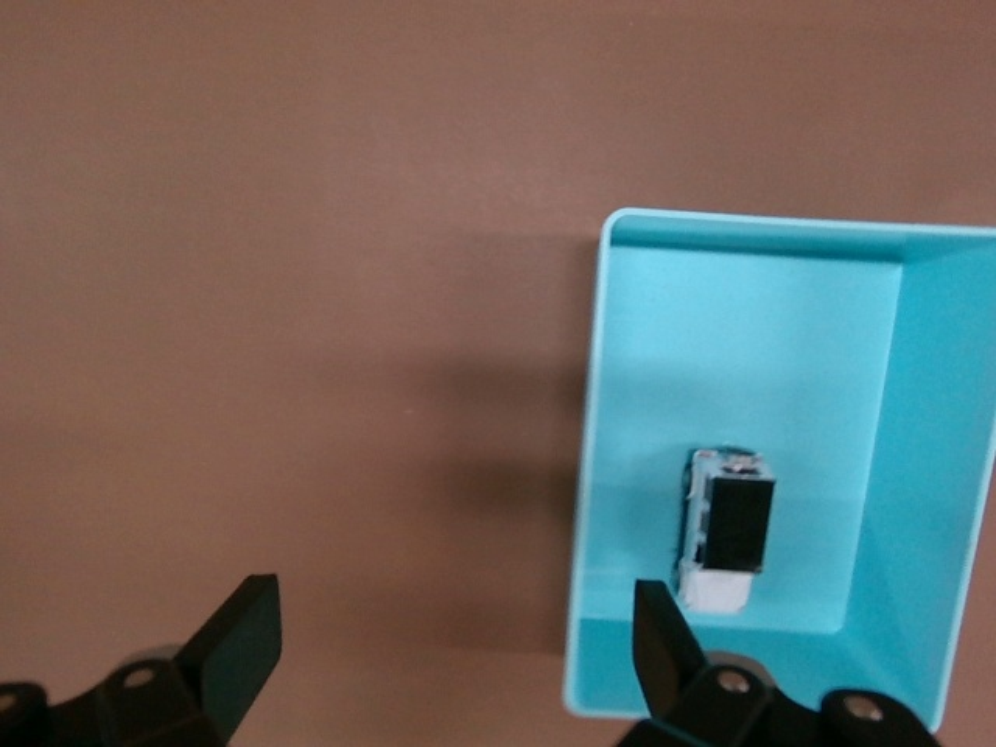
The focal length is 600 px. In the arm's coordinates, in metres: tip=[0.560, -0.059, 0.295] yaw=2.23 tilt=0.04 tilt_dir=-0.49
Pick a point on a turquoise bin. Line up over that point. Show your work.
Turquoise bin: at (828, 346)
Going straight down, the gripper lands at: (500, 401)
Gap right in the picture ≈ 0.246 m
Gap up in the picture ≈ 0.041 m
Picture right, in the arm's axes = (cos(yaw), sin(yaw)) = (cos(2.23), sin(2.23)) = (-0.612, 0.790)
Picture up, in the arm's axes = (-sin(yaw), cos(yaw)) = (-0.790, -0.612)
Move = gap right × picture right + gap up × picture up = 0.246 × (-0.612, 0.790) + 0.041 × (-0.790, -0.612) = (-0.183, 0.169) m
New position = tip + move = (0.560, -0.059) + (-0.183, 0.169) = (0.377, 0.110) m
Length of the move = √((-0.183)² + 0.169²) = 0.249 m
Lined up already (within 0.02 m)? 0.249 ≥ 0.02, so no
